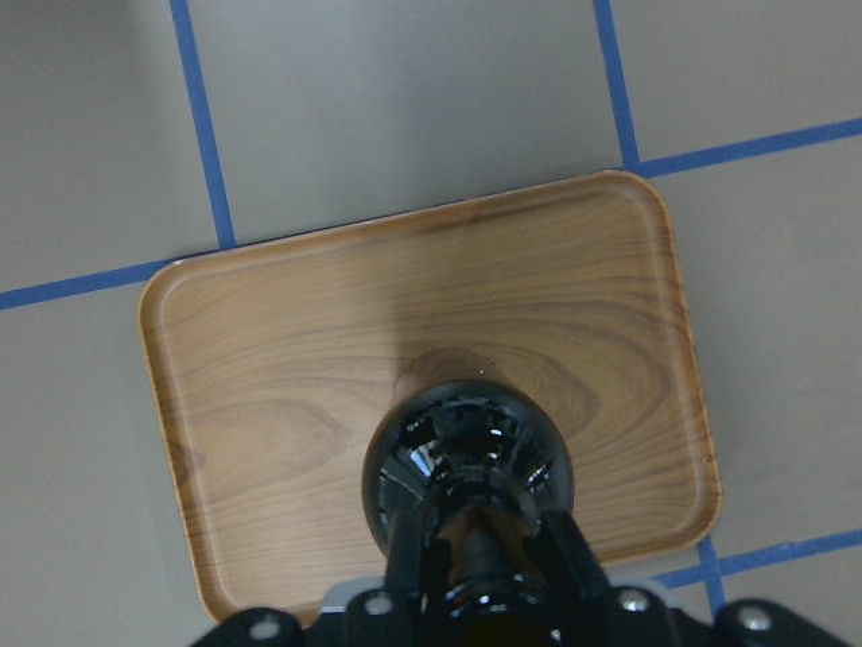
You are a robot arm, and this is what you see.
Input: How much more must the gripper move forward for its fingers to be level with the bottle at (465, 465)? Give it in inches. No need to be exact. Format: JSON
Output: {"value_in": 1}
